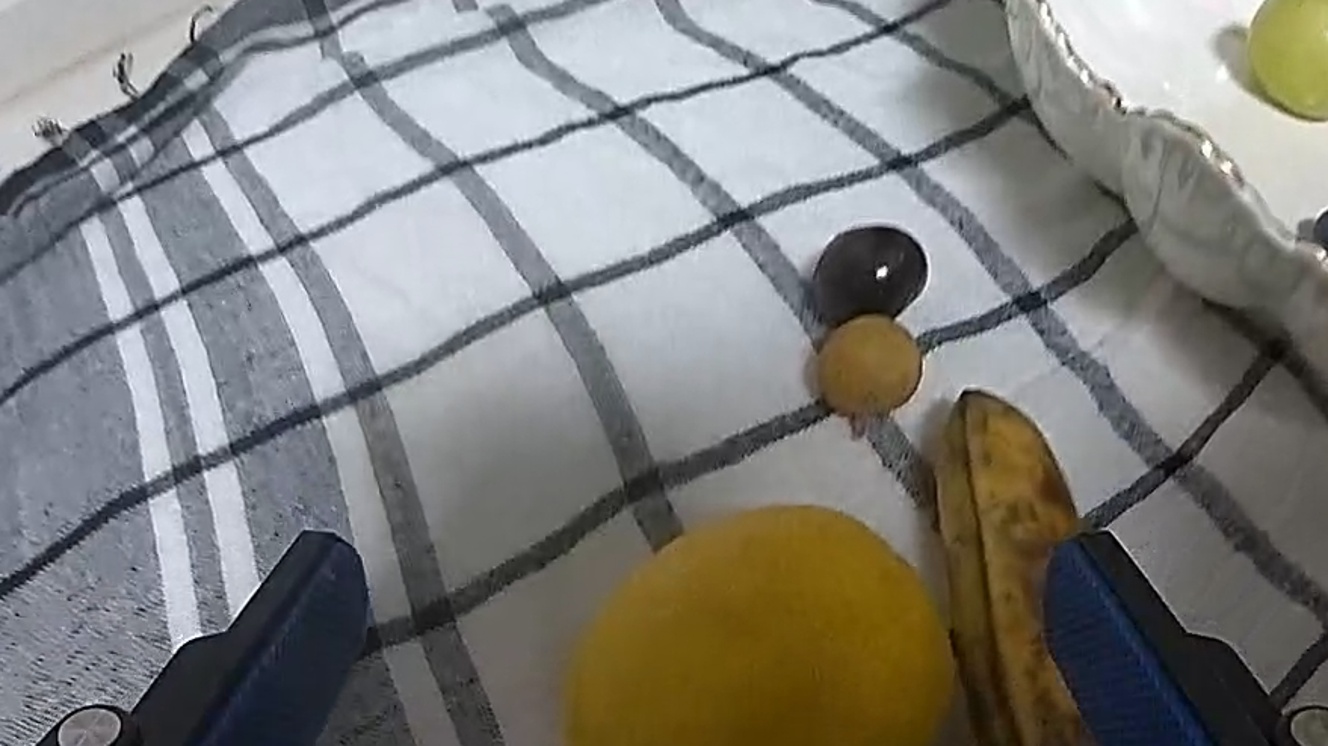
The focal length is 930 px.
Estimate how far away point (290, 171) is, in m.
0.273
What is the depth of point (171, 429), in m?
0.204
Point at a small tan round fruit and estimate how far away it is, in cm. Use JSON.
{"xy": [869, 369], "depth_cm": 19.6}
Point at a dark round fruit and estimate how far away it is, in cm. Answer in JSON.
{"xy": [869, 274], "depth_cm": 21.2}
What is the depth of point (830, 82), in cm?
29.6
